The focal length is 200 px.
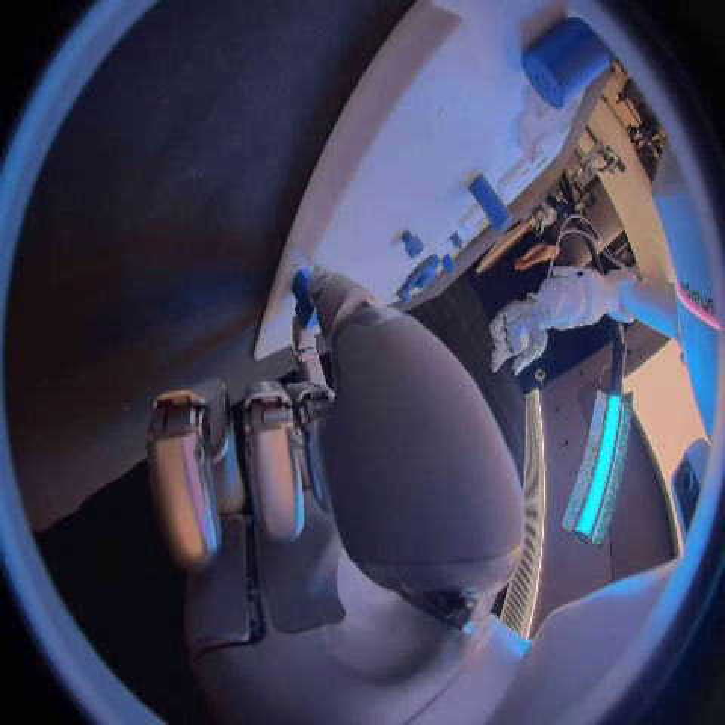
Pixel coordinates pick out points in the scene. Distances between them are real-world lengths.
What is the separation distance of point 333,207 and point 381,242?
0.187ft

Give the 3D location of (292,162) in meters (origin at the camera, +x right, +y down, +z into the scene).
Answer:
(-0.027, -0.067, 0.067)

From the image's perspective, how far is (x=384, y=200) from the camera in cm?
9.1

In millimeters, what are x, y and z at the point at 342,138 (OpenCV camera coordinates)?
(-6, -70, 61)

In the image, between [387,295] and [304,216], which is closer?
[304,216]

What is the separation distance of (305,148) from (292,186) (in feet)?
0.053

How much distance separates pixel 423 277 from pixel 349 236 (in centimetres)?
21.3

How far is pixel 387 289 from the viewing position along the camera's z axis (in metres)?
0.265

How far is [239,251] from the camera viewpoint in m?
0.086

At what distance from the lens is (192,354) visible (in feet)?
0.378

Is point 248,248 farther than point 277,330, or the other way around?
point 277,330

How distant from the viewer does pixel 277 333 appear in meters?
0.165

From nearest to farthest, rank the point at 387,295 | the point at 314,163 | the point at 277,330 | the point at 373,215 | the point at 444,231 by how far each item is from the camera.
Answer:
1. the point at 314,163
2. the point at 373,215
3. the point at 277,330
4. the point at 444,231
5. the point at 387,295

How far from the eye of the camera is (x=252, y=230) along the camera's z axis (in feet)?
0.271

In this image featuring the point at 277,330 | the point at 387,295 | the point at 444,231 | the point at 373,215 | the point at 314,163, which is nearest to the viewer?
the point at 314,163

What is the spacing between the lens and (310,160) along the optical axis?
0.233ft

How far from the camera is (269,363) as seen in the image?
8.80 inches

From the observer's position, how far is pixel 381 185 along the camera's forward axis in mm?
80

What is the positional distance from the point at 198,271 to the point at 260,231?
0.034 meters

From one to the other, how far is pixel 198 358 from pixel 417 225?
0.184 metres

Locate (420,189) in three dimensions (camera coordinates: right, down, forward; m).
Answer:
(0.037, -0.080, 0.098)

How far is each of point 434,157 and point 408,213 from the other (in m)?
0.038
